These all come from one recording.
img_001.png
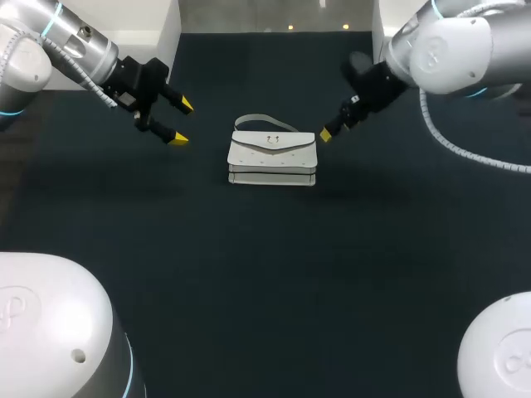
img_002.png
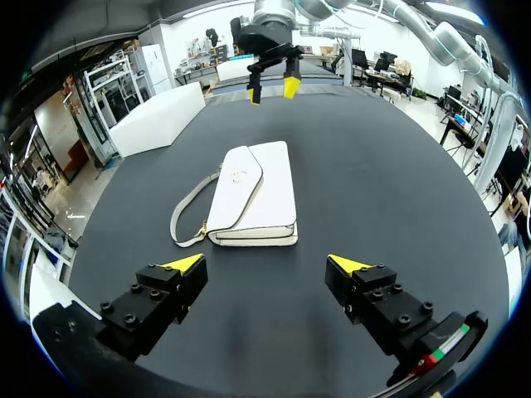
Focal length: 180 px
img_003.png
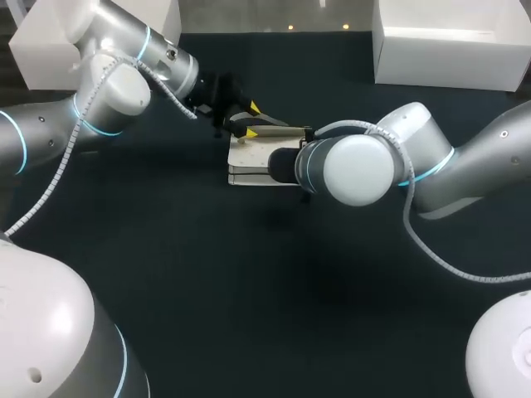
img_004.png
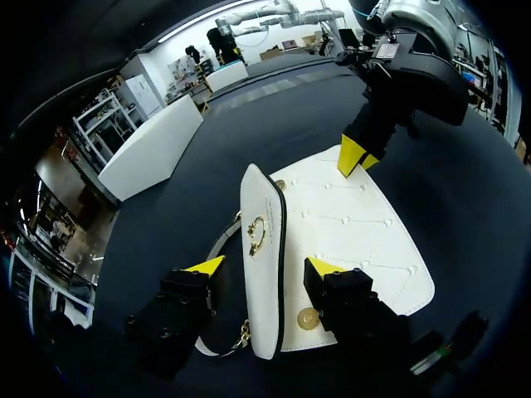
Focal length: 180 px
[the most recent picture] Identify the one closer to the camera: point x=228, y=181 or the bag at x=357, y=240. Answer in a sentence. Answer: The bag at x=357, y=240 is in front.
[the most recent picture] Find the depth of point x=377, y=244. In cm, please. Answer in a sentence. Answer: That's 11.7 centimetres.
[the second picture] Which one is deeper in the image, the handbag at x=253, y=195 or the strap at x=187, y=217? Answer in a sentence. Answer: The strap lies farther out.
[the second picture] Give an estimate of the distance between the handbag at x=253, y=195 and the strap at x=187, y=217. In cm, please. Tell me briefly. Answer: Close to 15.6 centimetres.
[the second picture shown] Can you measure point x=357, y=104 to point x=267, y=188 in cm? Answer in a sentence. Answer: My estimate is 69.0 centimetres.
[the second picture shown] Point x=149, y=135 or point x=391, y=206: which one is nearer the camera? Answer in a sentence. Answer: Pretty sure it's point x=391, y=206.
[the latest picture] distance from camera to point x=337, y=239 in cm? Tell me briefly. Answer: 13.7 centimetres or so.
